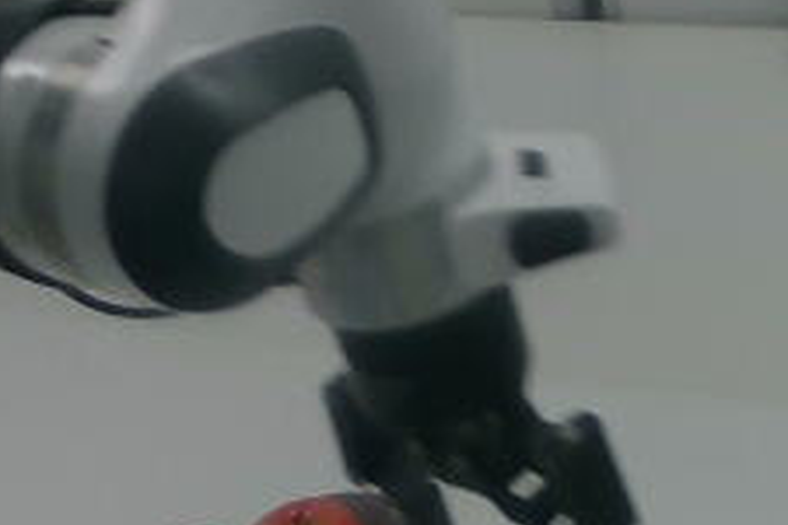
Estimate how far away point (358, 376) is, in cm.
84.8
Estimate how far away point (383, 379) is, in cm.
83.8
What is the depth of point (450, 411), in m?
0.84
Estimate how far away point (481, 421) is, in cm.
86.0
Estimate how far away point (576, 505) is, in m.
0.85
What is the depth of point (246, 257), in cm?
71.3
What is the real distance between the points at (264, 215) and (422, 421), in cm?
15.6
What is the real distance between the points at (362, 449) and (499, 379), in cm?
11.4
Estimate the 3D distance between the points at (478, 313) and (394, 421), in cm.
5.9
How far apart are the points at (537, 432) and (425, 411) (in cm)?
4.7
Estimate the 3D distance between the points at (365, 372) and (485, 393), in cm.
4.8
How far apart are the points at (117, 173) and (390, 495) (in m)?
0.28
